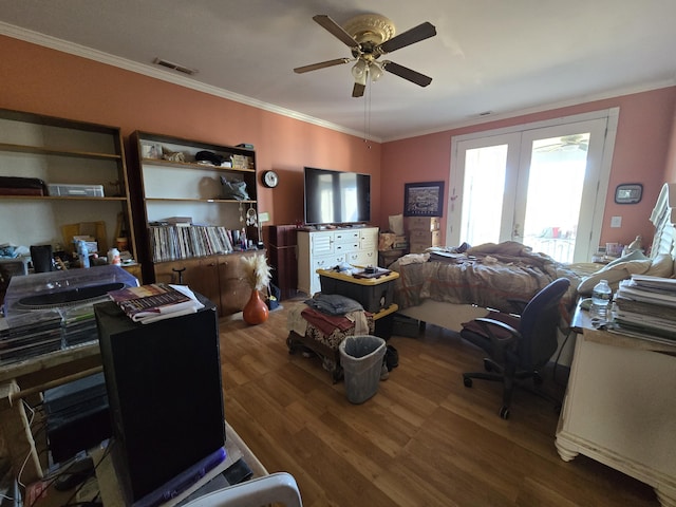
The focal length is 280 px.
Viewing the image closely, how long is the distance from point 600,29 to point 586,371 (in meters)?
2.44

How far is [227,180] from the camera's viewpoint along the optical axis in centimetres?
331

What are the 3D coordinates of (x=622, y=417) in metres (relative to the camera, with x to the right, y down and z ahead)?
(1.35, 0.78, 1.31)

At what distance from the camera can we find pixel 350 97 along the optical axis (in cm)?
336

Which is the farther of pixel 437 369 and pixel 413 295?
pixel 413 295

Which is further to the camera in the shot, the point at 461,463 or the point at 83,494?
the point at 461,463

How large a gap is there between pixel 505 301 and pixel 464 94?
8.12 feet

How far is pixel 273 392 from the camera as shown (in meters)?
1.96

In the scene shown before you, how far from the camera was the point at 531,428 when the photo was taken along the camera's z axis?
5.41 ft

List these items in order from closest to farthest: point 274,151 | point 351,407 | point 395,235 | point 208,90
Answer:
1. point 351,407
2. point 208,90
3. point 274,151
4. point 395,235

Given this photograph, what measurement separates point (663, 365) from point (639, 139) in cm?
316

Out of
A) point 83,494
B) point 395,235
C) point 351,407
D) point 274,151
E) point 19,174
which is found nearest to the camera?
point 83,494

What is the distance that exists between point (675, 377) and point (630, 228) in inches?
112

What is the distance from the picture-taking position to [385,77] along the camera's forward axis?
2809 millimetres

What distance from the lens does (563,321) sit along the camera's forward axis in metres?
2.01

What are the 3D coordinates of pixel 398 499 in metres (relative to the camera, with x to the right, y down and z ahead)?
(0.28, 1.12, 1.26)

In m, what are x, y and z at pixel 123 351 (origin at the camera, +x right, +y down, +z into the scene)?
(-0.45, 0.21, 0.58)

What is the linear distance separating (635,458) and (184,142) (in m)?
4.00

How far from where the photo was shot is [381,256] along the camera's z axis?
15.9ft

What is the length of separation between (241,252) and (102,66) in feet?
6.69

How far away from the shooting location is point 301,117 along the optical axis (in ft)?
13.1

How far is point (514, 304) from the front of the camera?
84.4 inches

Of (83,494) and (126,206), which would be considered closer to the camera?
(83,494)
